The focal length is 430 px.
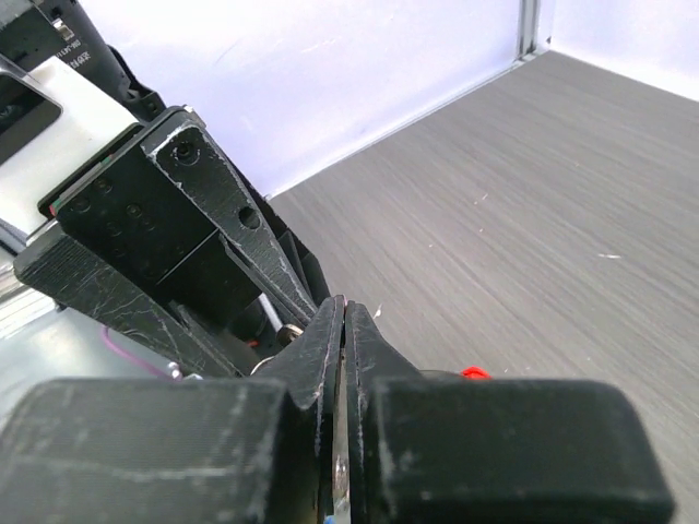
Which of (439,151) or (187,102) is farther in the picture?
(439,151)

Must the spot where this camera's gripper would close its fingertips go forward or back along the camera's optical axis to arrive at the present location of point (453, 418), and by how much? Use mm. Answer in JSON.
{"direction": "back", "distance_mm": 116}

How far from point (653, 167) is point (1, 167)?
0.705 m

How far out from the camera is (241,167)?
2.478 feet

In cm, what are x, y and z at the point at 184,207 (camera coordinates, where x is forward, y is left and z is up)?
(17.6, 6.9, 2.2)

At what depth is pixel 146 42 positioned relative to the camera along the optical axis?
1.882ft

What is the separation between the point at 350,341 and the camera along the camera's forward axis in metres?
0.106

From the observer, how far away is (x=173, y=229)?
0.583 ft

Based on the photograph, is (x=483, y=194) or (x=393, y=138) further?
(x=393, y=138)

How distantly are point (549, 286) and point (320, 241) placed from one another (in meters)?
0.325

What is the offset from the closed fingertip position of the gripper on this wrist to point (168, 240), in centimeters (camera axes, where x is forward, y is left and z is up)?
(3.0, 7.4, 2.7)

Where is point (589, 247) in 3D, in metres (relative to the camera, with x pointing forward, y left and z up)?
(0.531, -0.297, 0.018)

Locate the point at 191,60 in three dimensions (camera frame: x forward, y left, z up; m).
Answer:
(0.614, 0.231, 0.291)

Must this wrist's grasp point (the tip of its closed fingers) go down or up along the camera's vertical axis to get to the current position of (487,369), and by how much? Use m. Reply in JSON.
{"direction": "down", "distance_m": 0.100}

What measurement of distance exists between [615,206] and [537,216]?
9.7 centimetres

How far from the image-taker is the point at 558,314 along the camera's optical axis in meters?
0.484

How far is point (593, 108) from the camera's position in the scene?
69.9 centimetres

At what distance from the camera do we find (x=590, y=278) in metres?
0.503

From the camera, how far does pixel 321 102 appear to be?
2.466 feet

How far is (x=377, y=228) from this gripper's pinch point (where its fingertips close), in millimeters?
499

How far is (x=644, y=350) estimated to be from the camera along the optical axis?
436 millimetres

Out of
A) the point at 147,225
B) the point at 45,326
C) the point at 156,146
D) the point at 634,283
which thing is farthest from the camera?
the point at 45,326

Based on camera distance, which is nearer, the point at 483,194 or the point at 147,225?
the point at 147,225

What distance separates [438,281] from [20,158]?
1.545ft

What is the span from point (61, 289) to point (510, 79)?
0.859 m

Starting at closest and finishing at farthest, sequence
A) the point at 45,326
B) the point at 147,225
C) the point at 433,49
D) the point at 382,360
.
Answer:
the point at 382,360
the point at 147,225
the point at 45,326
the point at 433,49

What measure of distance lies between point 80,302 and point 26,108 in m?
0.067
